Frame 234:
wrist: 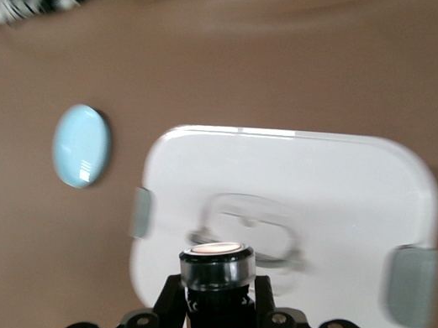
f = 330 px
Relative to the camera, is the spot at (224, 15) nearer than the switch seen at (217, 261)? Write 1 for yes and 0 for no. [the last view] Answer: 0
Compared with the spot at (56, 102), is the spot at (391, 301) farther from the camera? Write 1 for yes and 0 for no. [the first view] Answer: 0
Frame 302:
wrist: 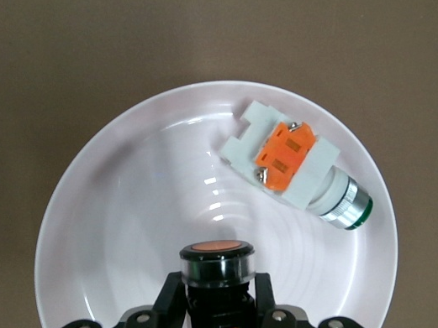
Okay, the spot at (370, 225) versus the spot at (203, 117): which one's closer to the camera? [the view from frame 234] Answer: The spot at (370, 225).
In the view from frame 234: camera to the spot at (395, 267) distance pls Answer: 25.2cm.
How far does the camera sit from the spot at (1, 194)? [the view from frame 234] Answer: 98.9cm.
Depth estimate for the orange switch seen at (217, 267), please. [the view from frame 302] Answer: 13.3cm.
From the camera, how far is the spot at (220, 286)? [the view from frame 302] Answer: 13.2cm.
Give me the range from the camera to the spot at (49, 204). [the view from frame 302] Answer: 15.1cm.
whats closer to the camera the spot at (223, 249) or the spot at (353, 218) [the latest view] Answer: The spot at (223, 249).
